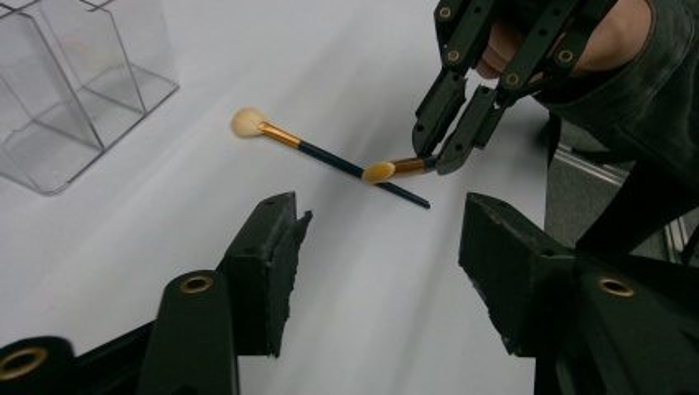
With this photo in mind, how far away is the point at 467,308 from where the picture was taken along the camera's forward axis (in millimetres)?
233

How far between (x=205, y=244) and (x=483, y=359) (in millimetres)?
185

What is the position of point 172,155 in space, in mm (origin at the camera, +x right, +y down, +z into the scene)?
(-125, -30, 252)

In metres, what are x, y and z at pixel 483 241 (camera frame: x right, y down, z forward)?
(0.033, 0.011, 0.089)

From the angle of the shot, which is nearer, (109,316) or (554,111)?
(109,316)

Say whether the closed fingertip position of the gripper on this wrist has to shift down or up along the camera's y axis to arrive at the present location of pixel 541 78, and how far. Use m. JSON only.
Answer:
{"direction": "up", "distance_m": 0.060}

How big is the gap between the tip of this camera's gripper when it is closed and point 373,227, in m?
0.139

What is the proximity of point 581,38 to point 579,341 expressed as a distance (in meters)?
0.135

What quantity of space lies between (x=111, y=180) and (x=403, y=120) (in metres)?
0.229

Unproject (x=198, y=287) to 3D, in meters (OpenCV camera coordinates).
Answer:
(-0.029, 0.017, 0.068)

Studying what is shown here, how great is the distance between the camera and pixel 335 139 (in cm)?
29.1

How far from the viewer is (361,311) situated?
218mm

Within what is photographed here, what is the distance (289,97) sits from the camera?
30.7 centimetres

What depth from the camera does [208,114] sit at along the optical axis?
0.279m

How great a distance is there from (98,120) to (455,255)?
0.833 feet

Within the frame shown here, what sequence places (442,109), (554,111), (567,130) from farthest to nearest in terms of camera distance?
1. (567,130)
2. (554,111)
3. (442,109)

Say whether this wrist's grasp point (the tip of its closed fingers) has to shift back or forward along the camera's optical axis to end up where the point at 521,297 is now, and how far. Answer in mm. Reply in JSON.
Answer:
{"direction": "back", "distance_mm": 41}

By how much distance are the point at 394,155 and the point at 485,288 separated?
21.5 cm

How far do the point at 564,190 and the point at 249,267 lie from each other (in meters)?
1.424

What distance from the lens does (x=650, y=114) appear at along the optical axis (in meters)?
0.249

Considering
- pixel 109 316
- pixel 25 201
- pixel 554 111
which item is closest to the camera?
pixel 109 316

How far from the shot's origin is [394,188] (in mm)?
270

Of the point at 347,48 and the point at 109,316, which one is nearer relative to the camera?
the point at 109,316

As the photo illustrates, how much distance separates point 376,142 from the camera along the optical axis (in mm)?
299

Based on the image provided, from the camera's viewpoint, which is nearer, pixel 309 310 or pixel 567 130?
pixel 309 310

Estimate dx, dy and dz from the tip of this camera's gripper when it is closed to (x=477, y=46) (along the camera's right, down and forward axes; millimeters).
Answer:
(53, -82, 61)

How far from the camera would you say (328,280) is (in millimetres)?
224
